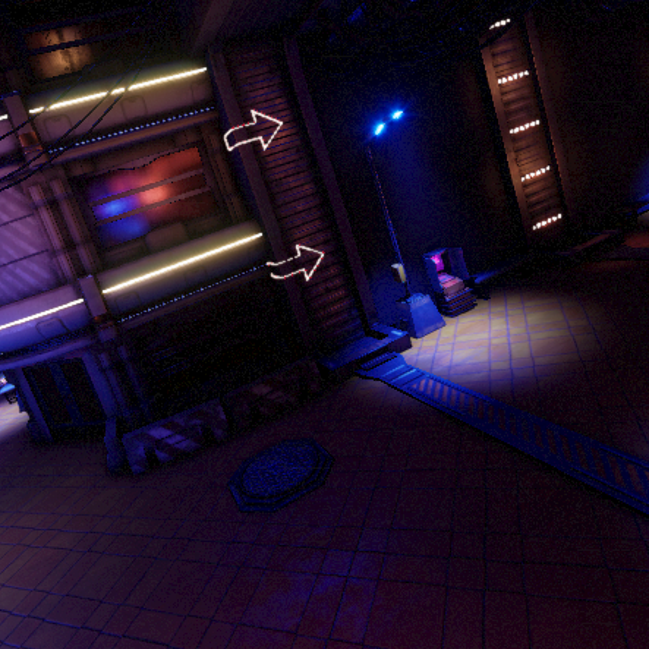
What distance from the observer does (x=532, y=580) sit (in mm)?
6263

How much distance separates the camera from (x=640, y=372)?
9.50 m

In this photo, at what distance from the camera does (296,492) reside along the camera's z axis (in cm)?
890

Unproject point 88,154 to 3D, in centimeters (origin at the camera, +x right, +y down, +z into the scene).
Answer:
(-616, -444, 1119)

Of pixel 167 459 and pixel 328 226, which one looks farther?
pixel 328 226

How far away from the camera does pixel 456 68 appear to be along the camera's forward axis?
1486 cm

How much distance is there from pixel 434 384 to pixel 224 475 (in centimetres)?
500

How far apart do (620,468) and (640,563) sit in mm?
1562

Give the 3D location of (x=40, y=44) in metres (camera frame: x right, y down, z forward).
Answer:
(-7.46, -7.35, 10.81)

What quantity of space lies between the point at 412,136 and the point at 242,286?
7.13 m

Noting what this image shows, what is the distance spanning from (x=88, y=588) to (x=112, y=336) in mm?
5730

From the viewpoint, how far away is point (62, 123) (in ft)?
34.2

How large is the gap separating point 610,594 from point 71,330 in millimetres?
11472

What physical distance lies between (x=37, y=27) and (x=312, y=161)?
8.09 metres

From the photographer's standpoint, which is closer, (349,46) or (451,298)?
(349,46)

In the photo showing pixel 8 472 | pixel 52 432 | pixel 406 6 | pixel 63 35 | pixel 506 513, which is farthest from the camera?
pixel 52 432

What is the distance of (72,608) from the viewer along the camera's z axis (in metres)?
7.80

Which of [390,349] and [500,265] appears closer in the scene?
[390,349]

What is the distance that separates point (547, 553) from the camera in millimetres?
6557

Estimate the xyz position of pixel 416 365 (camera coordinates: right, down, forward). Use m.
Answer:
(2.26, 0.94, 12.38)

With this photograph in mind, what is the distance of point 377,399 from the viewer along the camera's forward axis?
447 inches

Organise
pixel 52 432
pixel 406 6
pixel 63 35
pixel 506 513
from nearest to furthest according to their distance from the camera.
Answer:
pixel 506 513 < pixel 406 6 < pixel 63 35 < pixel 52 432

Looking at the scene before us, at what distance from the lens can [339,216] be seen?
1349 centimetres
